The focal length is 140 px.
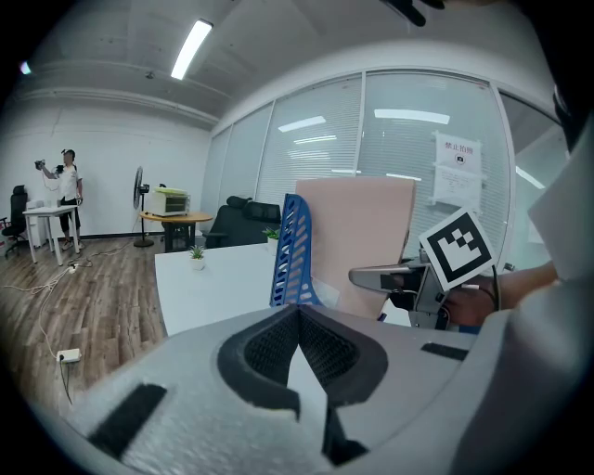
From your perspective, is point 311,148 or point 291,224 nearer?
point 291,224

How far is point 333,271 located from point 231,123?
3042 mm

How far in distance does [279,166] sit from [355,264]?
138.8 centimetres

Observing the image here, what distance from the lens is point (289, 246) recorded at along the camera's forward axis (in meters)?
0.293

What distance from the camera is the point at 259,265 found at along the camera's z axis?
1.991 ft

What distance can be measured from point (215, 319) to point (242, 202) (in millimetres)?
1488

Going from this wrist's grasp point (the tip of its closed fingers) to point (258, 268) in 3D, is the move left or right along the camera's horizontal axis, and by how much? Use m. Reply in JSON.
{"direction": "left", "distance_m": 0.168}

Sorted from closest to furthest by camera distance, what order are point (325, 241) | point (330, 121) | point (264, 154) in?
point (325, 241)
point (330, 121)
point (264, 154)

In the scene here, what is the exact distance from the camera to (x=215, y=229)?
4.859 ft

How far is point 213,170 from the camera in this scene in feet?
7.955

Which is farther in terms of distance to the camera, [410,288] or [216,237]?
[216,237]

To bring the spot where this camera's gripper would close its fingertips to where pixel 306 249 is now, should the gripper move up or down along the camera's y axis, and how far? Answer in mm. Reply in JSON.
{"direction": "up", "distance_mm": 28}

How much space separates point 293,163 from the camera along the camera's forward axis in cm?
123.8

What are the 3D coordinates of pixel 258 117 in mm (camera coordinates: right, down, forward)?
(-526, -1669, 1583)

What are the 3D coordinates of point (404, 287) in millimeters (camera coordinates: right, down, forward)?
(131, 63, 139)

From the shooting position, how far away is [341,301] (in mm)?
228

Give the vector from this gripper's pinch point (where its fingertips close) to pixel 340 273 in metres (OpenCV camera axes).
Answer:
(0.068, 0.012, 0.120)

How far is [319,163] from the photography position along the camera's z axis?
108.1 centimetres

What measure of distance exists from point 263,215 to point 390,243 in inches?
46.15

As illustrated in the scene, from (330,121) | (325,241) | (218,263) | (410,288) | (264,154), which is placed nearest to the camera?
(410,288)

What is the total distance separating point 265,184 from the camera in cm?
147.0

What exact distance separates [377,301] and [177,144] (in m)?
4.045

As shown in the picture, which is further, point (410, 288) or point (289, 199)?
point (289, 199)

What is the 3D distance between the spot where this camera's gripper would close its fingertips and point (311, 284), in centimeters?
15.3

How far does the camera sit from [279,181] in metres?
1.350

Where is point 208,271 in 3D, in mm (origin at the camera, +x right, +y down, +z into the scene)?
(-331, 136, 470)

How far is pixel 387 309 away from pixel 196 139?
422.6 centimetres
